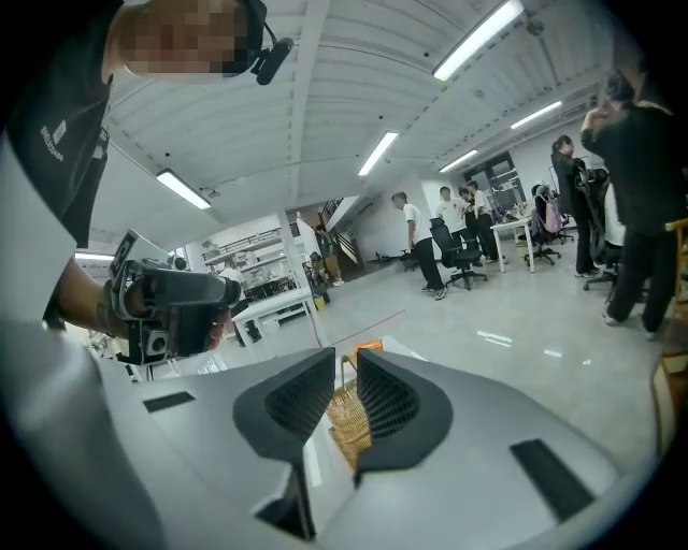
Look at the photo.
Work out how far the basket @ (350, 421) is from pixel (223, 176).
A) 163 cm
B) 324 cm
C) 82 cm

B

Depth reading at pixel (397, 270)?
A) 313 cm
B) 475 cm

B

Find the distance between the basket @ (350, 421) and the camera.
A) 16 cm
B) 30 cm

B

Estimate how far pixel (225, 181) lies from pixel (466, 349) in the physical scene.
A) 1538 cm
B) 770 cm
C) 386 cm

C

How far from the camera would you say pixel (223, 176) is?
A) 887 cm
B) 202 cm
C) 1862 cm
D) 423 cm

B

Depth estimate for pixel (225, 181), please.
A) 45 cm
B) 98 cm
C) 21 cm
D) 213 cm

D

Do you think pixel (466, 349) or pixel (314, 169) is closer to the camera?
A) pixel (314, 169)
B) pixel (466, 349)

B

